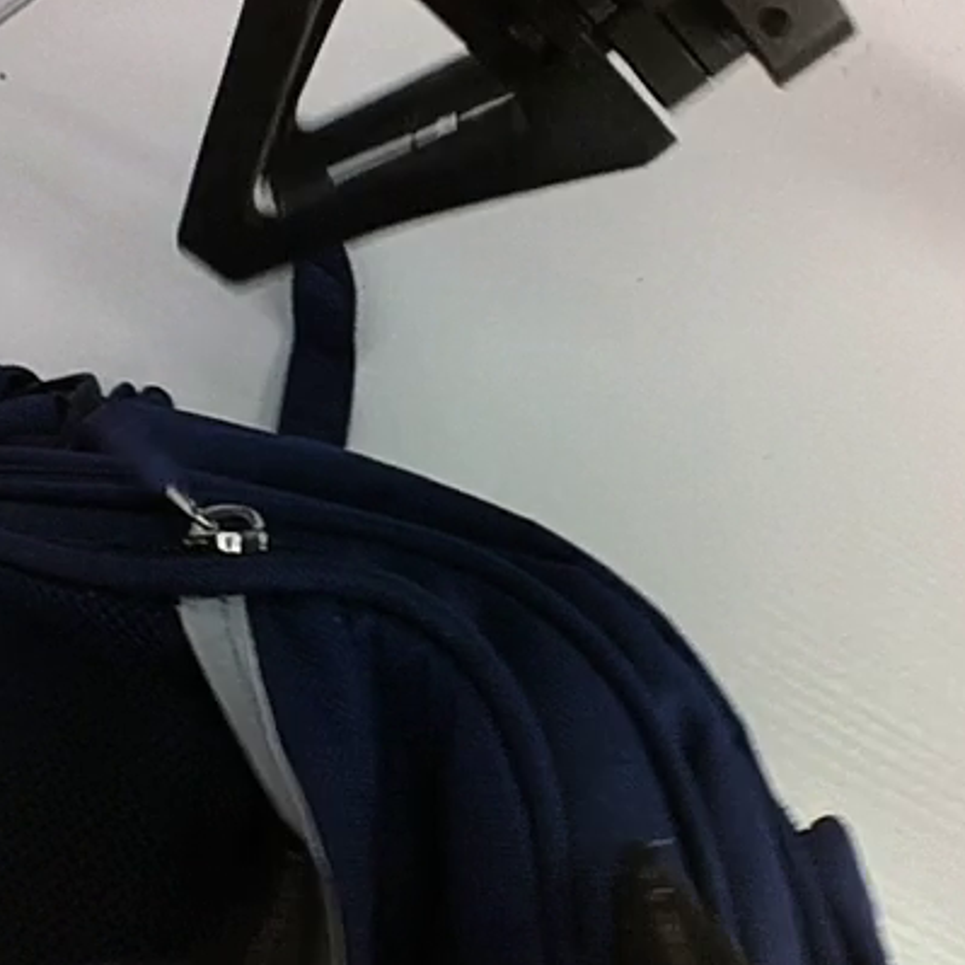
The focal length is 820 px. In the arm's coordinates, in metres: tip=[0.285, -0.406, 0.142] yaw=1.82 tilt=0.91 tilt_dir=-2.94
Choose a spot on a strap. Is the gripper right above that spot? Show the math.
Strap: at (318, 393)
Where the gripper would land: (472, 875)
Error right in the picture ≈ -0.046 m
Error up in the picture ≈ 0.148 m
Picture right, in the arm's axes = (cos(yaw), sin(yaw)) = (cos(1.82), sin(1.82)) = (-0.247, 0.969)
Picture up, in the arm's axes = (-sin(yaw), cos(yaw)) = (-0.969, -0.247)
Move = error right * picture right + error up * picture up = -0.046 * (-0.247, 0.969) + 0.148 * (-0.969, -0.247) = (-0.132, -0.081) m
New position = tip + move = (0.285, -0.406) + (-0.132, -0.081) = (0.153, -0.487) m
Distance to move = sqrt((-0.132)^2 + (-0.081)^2) = 0.155 m
Lined up (within 0.02 m)? 0.155 >= 0.02, so no
